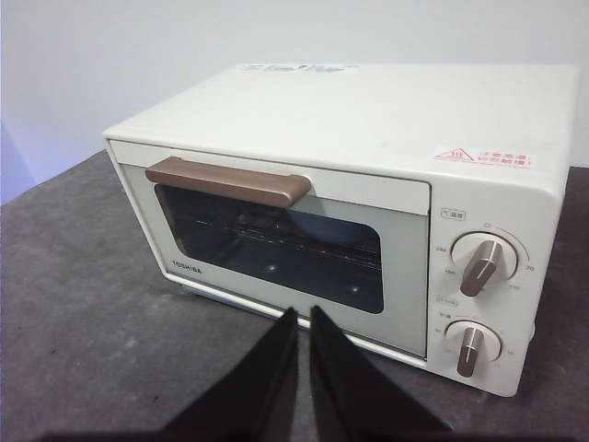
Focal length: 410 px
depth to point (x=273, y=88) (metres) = 0.418
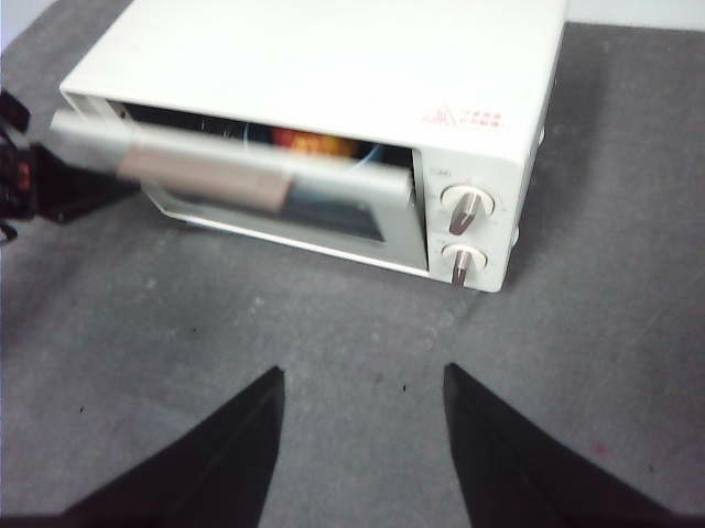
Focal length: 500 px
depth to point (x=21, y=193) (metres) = 0.429
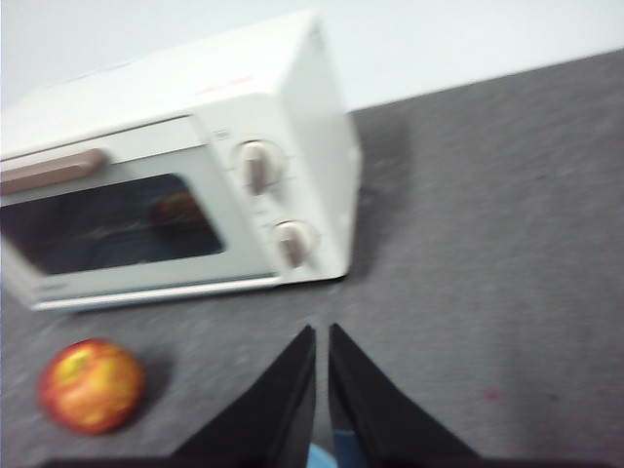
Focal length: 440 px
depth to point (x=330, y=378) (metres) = 0.108
